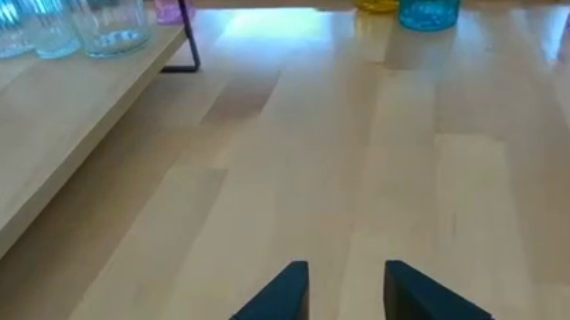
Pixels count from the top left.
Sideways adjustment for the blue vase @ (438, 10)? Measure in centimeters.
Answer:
right 13
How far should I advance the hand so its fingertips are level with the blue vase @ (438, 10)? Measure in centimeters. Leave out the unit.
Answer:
39
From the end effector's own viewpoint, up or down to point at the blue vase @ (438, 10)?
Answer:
up
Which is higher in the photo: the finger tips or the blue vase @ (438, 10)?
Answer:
the blue vase @ (438, 10)
